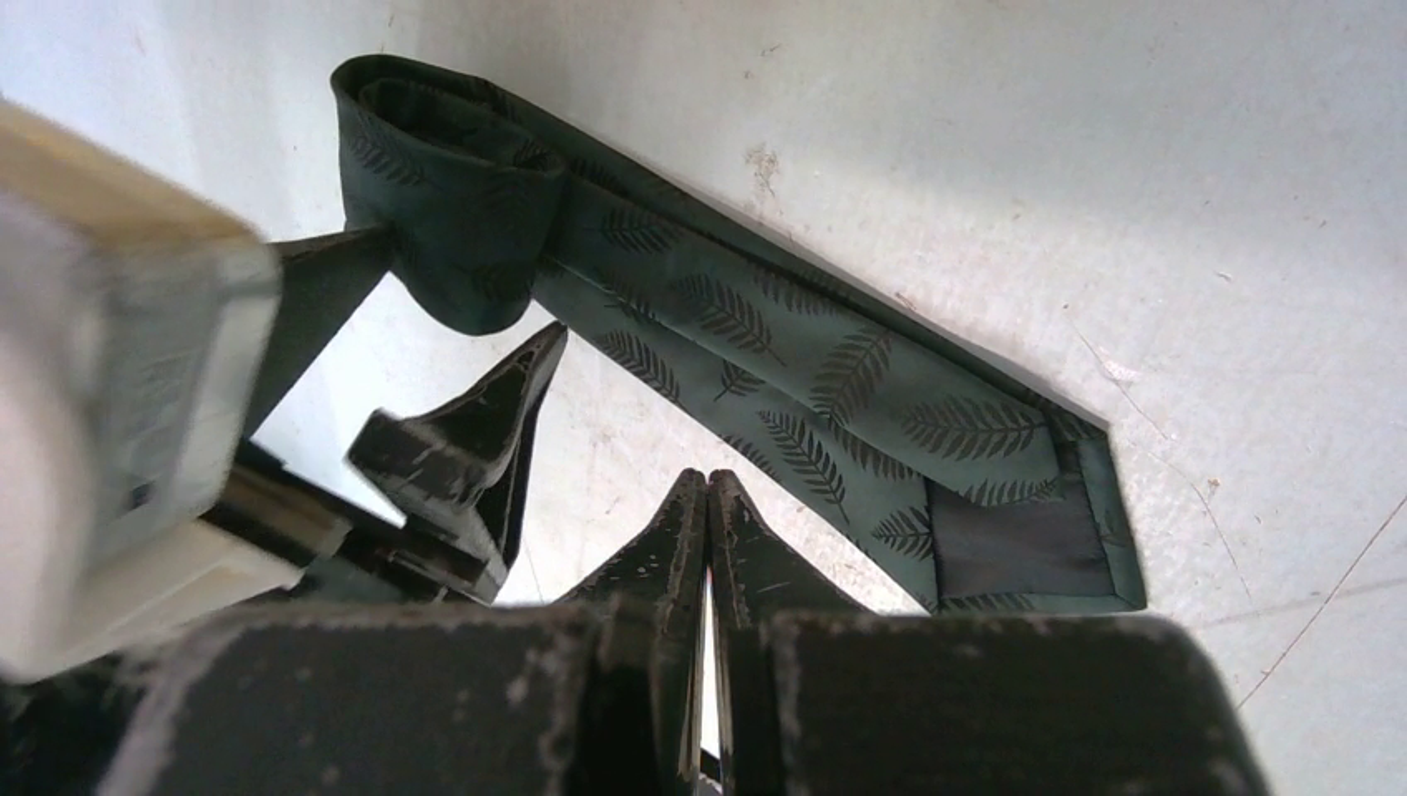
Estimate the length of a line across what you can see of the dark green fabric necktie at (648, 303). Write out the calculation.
Actual size: about 26.9 cm
Edges: (339, 121), (1144, 594)
Size in pixels = sqrt((1144 - 339)^2 + (594 - 121)^2) = 934 px
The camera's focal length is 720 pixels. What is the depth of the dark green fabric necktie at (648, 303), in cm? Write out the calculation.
Depth = focal length * actual size / size in pixels = 720 * 26.9 / 934 = 20.7 cm
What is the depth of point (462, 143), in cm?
23.4
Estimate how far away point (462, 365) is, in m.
0.31
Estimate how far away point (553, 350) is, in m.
0.21
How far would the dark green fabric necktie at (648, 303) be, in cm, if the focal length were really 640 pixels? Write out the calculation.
Depth = focal length * actual size / size in pixels = 640 * 26.9 / 934 = 18.4 cm
